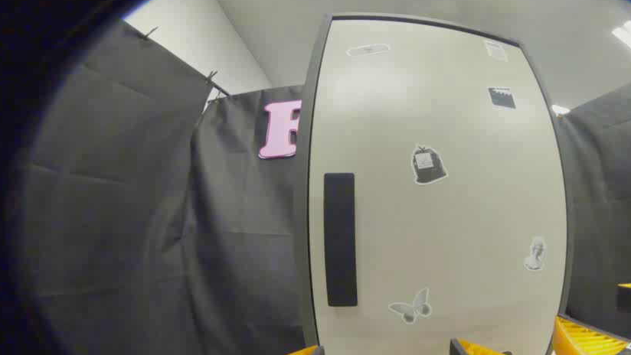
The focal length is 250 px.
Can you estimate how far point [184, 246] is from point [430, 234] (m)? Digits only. 0.991
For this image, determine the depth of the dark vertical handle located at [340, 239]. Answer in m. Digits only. 0.227
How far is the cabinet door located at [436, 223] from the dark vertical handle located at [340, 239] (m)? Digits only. 0.111
